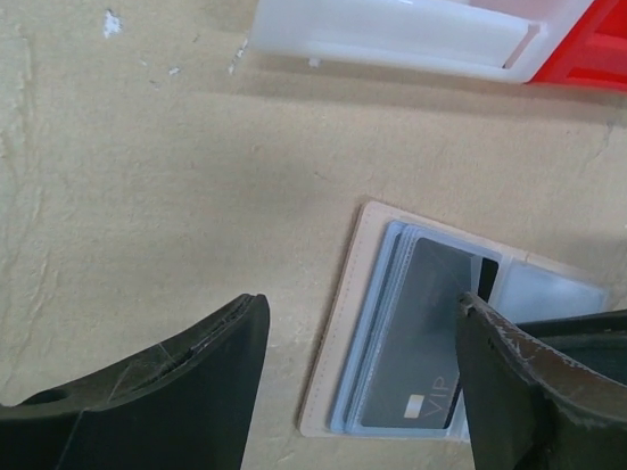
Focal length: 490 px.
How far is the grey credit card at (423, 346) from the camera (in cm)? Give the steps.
Actual size ≈ 8.5 cm
Endpoints: (402, 427), (451, 247)
Apparent size = sqrt((451 - 402)^2 + (427 - 247)^2) = 187 px
Depth = focal length * actual size / apparent size = 490 * 8.5 / 187 = 22.3 cm
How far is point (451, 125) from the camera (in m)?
0.232
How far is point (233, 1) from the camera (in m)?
0.177
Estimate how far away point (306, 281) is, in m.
0.203
